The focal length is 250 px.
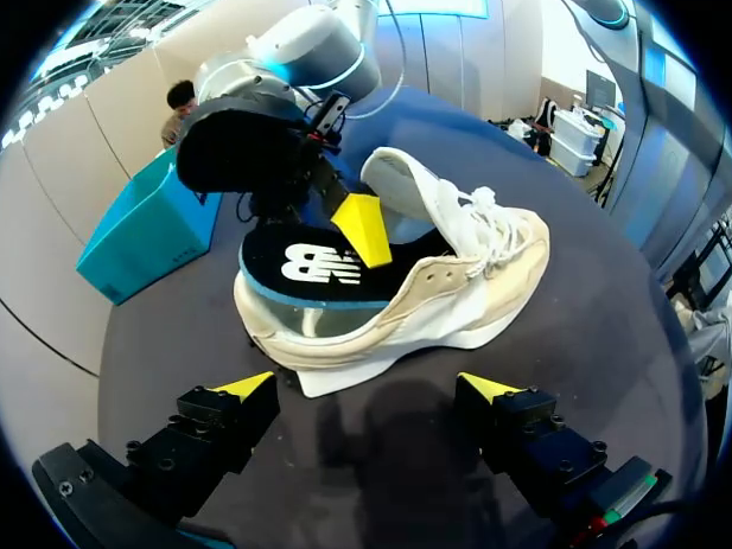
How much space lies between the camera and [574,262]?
0.23 m

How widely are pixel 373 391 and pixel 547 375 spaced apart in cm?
16.2

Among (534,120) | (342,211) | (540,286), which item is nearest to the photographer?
(342,211)

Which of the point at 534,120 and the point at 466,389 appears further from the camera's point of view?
the point at 534,120

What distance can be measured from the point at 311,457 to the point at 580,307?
308 millimetres

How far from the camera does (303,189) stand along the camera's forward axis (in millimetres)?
172

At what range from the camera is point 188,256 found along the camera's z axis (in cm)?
34.0

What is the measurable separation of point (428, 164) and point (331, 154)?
0.896 ft

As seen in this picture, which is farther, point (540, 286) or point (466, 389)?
point (540, 286)

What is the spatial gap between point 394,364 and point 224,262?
0.28m

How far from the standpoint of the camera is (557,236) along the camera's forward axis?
0.26 meters

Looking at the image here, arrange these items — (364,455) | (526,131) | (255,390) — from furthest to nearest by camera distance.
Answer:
(526,131) > (364,455) > (255,390)

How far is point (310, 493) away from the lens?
0.482ft

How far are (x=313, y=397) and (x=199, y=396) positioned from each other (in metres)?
0.16

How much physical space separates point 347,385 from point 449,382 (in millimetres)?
87

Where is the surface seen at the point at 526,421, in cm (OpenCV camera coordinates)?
(4.7, 4.3, 5.3)

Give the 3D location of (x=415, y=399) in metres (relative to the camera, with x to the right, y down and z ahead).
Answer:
(0.041, 0.103, 0.188)

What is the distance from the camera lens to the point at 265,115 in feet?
0.42

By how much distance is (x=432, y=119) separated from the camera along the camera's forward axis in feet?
1.69

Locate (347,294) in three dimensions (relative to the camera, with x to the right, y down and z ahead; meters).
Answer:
(-0.010, 0.010, 0.127)

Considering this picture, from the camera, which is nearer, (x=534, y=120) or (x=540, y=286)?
(x=540, y=286)

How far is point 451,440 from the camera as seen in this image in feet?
0.53

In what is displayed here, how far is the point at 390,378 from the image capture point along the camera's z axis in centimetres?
20.2
